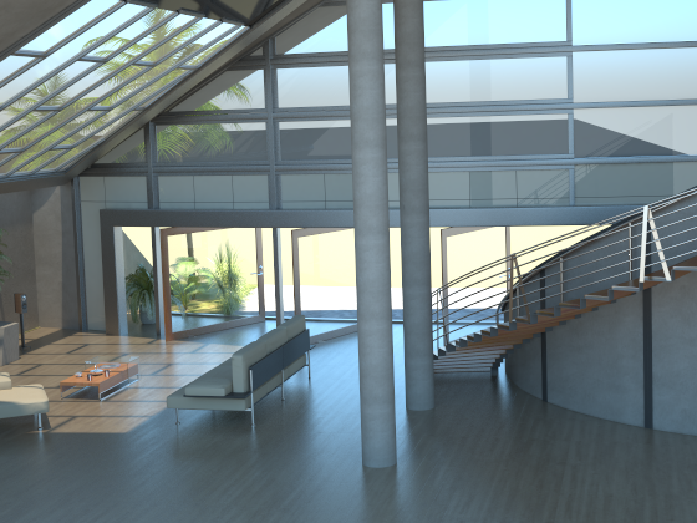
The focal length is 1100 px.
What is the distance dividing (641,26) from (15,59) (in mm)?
9469

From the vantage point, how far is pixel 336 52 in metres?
18.1

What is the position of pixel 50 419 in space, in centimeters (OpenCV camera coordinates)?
(-388, 204, 1464)

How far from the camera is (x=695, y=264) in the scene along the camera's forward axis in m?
11.5

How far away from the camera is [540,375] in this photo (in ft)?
47.7

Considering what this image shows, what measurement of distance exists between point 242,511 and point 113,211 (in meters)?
9.96

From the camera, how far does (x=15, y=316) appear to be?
806 inches

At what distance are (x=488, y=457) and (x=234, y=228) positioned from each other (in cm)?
926

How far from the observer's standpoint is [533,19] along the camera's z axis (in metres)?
17.2

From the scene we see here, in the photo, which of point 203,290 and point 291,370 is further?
point 203,290

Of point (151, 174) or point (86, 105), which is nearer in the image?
point (86, 105)

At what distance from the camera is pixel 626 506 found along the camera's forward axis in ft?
34.8

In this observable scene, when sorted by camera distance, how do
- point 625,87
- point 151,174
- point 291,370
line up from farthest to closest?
point 151,174 > point 625,87 > point 291,370

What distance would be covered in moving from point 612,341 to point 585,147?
494cm

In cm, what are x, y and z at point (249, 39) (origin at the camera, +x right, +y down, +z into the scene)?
(-156, -351, 1736)

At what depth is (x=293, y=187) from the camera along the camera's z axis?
1864 cm

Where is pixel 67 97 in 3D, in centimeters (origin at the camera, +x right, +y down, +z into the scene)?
(-391, -229, 1548)

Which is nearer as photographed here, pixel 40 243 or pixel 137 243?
pixel 40 243

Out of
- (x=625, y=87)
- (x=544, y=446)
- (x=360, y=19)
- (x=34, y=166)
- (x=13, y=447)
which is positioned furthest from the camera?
(x=34, y=166)

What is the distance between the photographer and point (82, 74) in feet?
48.5

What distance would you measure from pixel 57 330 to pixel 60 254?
1.41 meters

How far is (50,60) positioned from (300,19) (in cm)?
567

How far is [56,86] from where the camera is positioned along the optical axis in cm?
1470
